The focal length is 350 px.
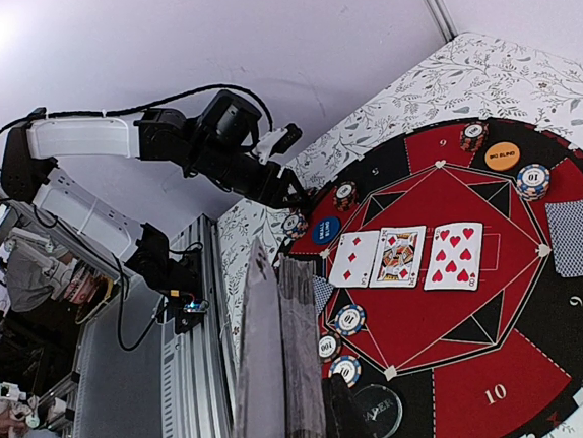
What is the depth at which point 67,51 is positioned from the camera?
0.541 metres

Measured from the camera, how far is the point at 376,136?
58.8cm

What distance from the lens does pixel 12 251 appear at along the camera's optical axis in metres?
1.125

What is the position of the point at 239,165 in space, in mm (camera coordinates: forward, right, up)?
(504, -77, 79)

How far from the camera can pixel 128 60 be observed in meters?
0.588

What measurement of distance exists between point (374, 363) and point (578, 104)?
17.27 inches

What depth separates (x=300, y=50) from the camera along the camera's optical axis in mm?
655

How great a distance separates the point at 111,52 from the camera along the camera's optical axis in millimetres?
569

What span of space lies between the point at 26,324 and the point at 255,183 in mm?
3764

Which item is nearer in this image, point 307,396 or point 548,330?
point 307,396

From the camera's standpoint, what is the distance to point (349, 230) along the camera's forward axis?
487mm

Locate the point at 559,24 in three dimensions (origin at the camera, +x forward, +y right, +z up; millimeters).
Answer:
(365, 416, 300)

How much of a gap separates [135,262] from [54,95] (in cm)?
41.0

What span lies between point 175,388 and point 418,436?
1.299 feet

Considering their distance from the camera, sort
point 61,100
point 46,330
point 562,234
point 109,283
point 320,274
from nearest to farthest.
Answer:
point 562,234, point 320,274, point 61,100, point 109,283, point 46,330

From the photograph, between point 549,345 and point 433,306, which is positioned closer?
point 549,345

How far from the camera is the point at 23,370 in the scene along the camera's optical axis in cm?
259.1

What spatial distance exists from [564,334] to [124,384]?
72.4cm

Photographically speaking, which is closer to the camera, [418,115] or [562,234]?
[562,234]

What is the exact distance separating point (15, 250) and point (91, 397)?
89.1 cm

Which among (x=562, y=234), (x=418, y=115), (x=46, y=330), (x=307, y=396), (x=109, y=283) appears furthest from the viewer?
(x=46, y=330)

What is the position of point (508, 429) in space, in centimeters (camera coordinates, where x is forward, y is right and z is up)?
(21.6, 18.2, -18.0)

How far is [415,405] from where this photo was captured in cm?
28.3
